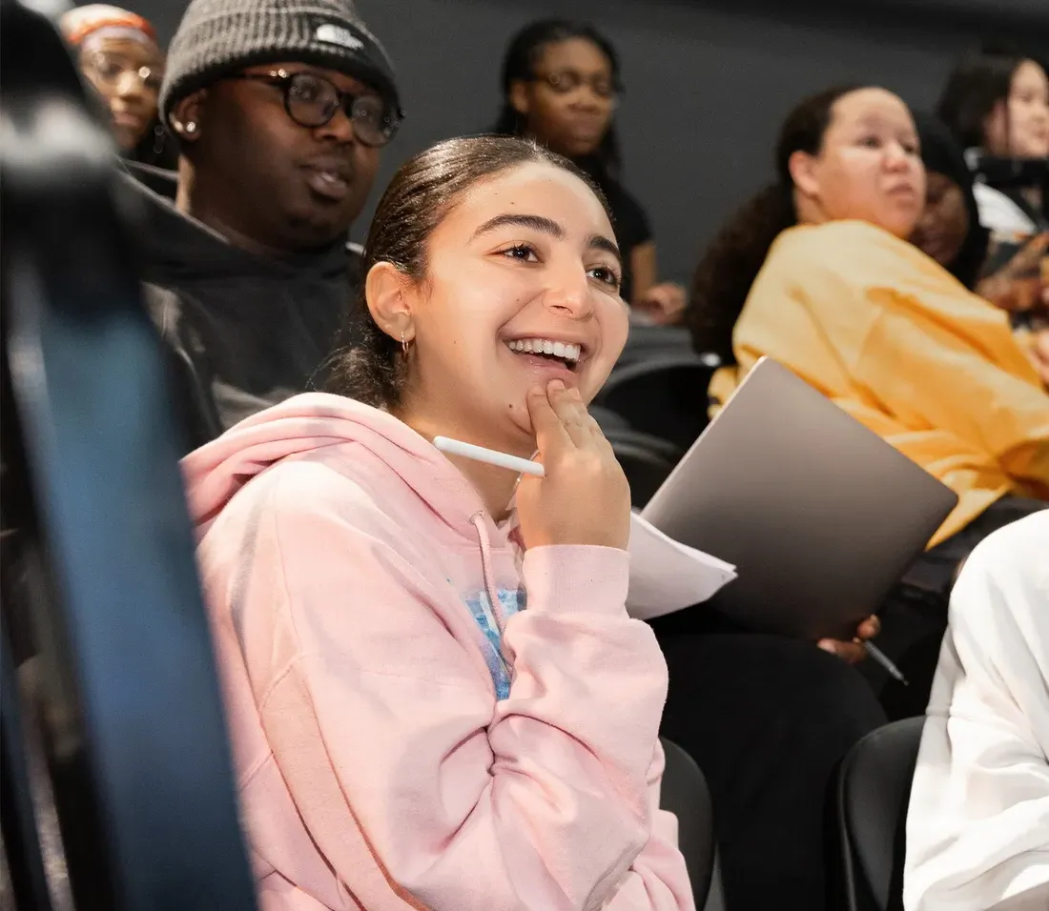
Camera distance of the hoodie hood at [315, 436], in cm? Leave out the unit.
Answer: 145.4
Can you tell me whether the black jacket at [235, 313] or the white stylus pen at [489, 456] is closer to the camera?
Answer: white stylus pen
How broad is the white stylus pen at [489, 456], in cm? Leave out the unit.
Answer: 0.9
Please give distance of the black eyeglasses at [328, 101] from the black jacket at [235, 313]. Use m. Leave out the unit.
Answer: 0.225
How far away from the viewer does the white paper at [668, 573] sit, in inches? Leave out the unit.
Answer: 65.0
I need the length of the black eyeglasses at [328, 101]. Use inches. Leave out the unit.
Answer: 6.4
